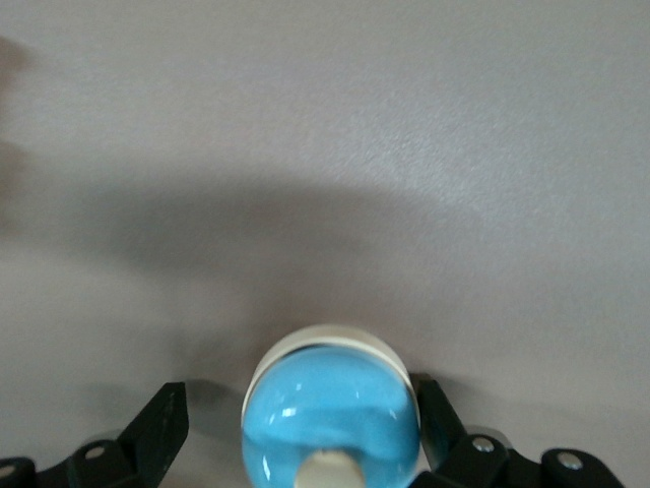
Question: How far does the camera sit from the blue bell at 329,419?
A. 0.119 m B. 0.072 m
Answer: A

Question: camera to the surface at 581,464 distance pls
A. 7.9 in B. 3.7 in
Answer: B

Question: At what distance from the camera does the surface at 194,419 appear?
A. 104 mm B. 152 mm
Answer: B

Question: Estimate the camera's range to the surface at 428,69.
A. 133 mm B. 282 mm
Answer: A

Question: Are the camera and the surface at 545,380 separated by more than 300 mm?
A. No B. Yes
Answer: A

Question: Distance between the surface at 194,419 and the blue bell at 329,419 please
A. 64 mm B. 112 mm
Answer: A

